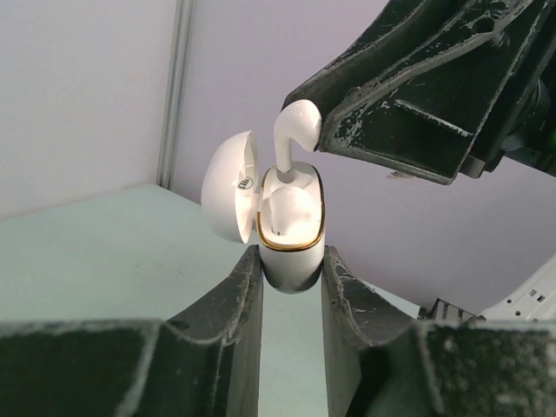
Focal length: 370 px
| the surface at [248, 371] vs the surface at [161, 281] nearer | the surface at [248, 371] |
| dist the surface at [16, 44] to the surface at [182, 214] | 413 millimetres |
| shallower of the surface at [5, 292] and the surface at [182, 214] | the surface at [5, 292] |
| the surface at [16, 44] z-depth | 603 millimetres |
| the surface at [17, 101] depth | 634 millimetres |
